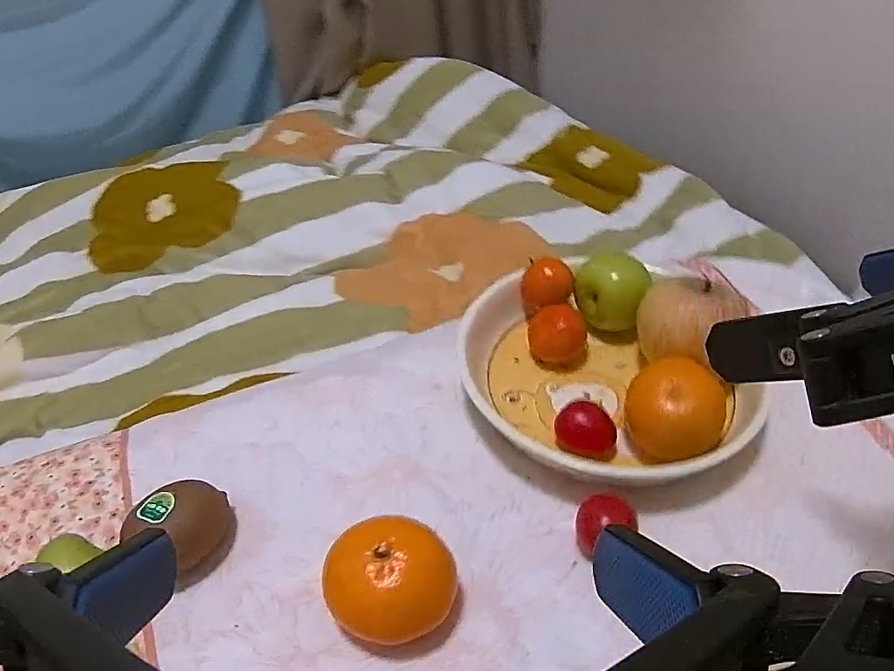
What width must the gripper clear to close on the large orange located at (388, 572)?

Maybe 5.9 cm.

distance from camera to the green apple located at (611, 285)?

39.9 cm.

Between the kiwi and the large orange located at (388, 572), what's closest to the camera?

The large orange is nearer the lens.

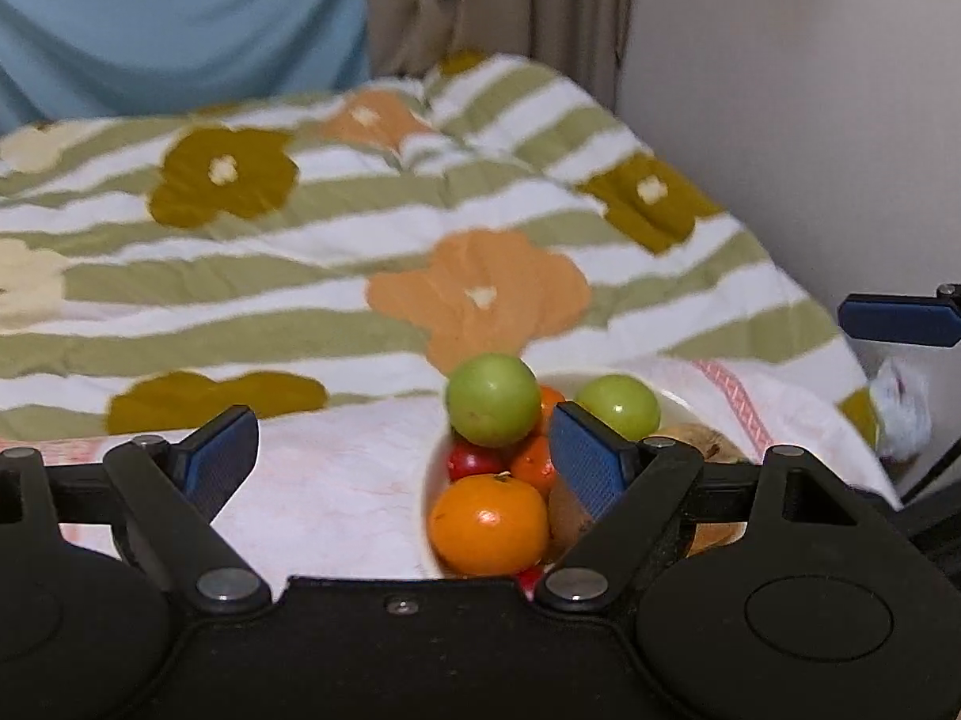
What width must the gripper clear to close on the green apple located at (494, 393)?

Maybe 5.1 cm.

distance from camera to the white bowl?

35.9 cm.

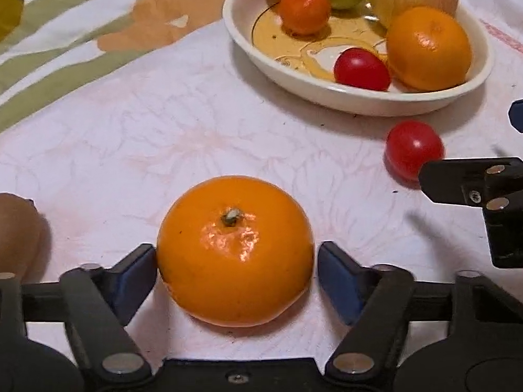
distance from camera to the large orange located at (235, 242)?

12.5 cm.

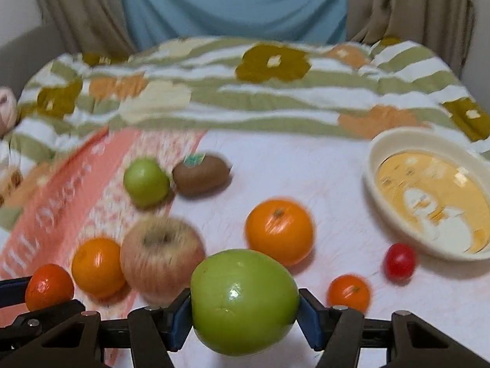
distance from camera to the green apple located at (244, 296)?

11.1 cm.

